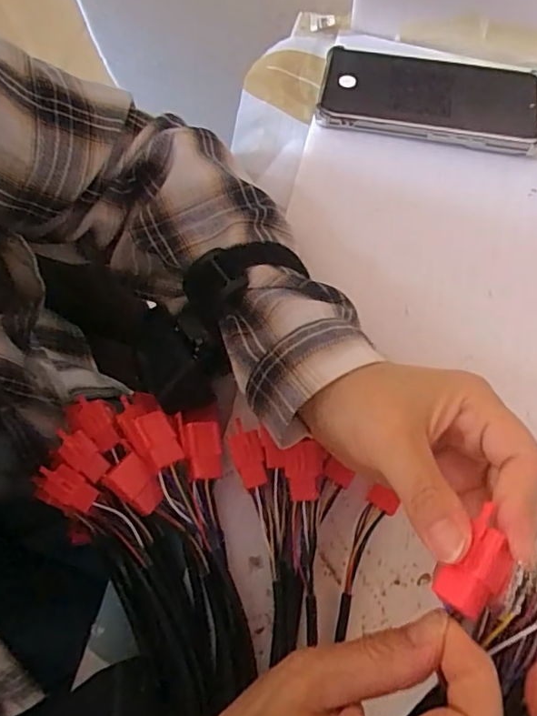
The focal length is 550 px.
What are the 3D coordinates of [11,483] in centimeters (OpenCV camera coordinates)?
(-21.8, 10.6, 47.8)

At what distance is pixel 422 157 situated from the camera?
1.282 feet

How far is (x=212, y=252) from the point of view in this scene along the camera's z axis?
30.5 centimetres

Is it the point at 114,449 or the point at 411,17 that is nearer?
the point at 114,449

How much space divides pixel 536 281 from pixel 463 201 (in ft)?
0.242

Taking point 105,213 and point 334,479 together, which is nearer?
point 334,479

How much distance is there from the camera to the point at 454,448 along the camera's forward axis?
0.792 feet

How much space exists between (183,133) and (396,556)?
0.273 metres

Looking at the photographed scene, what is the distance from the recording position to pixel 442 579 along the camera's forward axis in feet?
0.664

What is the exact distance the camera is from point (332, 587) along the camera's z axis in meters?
0.299

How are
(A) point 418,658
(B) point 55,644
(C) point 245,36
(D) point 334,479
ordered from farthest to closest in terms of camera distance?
(C) point 245,36
(B) point 55,644
(D) point 334,479
(A) point 418,658

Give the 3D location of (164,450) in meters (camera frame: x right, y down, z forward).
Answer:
(-0.054, 0.048, 0.293)

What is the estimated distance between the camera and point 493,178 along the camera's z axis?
1.246ft

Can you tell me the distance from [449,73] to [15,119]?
1.017ft

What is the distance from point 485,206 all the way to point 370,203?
79mm

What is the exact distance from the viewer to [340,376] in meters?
0.249

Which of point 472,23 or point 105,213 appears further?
point 472,23

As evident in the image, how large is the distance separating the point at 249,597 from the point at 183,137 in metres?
0.264

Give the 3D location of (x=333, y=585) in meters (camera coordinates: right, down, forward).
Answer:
(0.035, 0.121, 0.299)

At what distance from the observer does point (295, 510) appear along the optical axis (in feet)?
0.968

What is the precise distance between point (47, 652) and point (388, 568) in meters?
0.333

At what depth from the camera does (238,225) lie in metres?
0.310

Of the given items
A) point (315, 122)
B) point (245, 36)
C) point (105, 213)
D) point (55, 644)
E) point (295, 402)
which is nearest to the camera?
point (295, 402)
